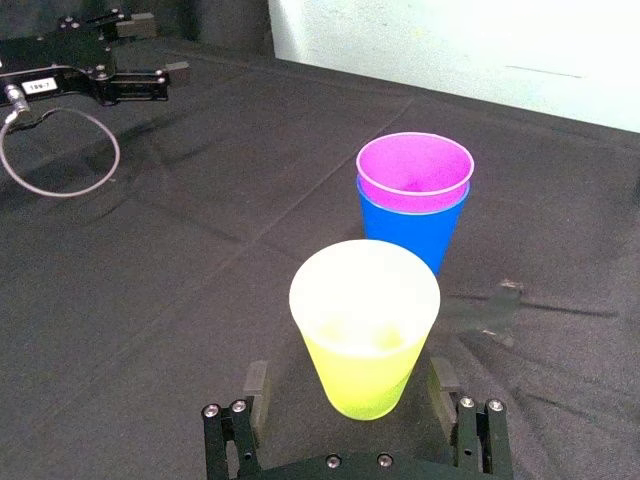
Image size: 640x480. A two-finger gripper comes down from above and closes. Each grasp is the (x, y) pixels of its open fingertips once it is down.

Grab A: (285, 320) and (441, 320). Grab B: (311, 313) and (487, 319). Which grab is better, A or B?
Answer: A

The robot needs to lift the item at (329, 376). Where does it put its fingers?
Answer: [[274, 326], [454, 332]]

